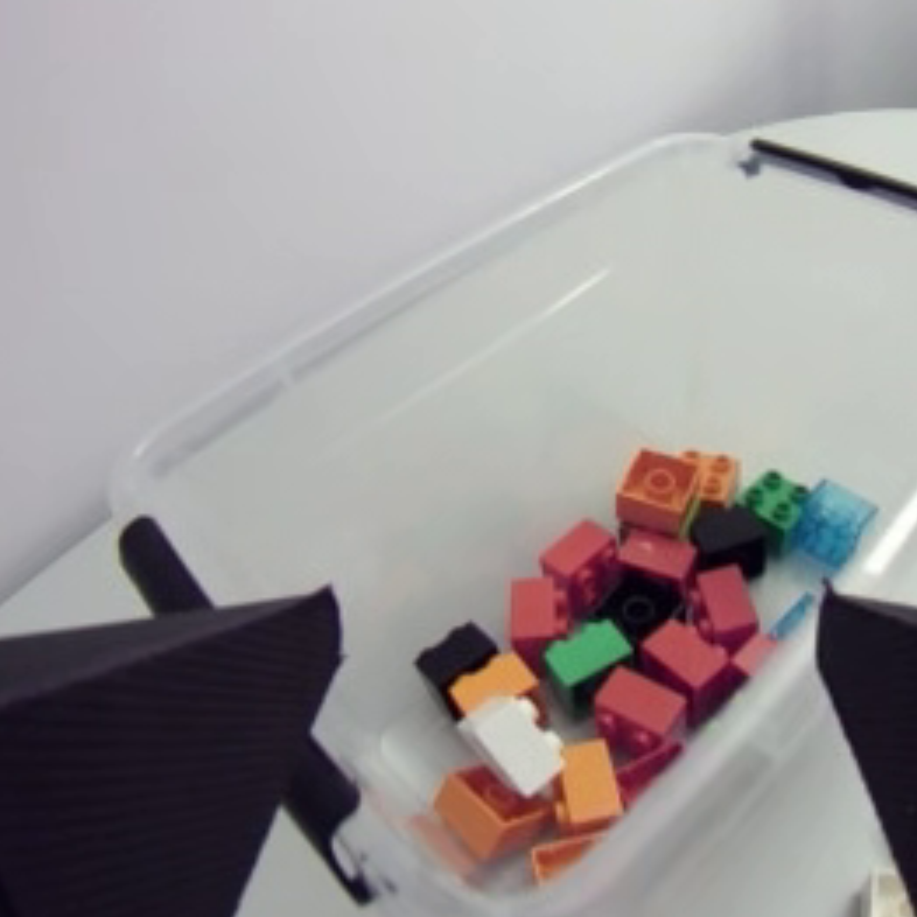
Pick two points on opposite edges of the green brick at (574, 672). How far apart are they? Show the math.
True size ≈ 3.7 cm
Endpoints: (552, 695), (616, 631)
Apparent size = √((616 - 552)² + (695 - 631)²) = 91 px
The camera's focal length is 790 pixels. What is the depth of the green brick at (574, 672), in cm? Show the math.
Depth = focal length × true size / apparent size = 790 × 3.7 / 91 = 32.1 cm
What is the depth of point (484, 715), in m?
0.266
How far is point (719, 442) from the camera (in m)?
0.417
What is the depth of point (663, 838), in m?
0.122
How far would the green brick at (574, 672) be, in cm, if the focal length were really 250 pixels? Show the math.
Depth = focal length × true size / apparent size = 250 × 3.7 / 91 = 10.2 cm
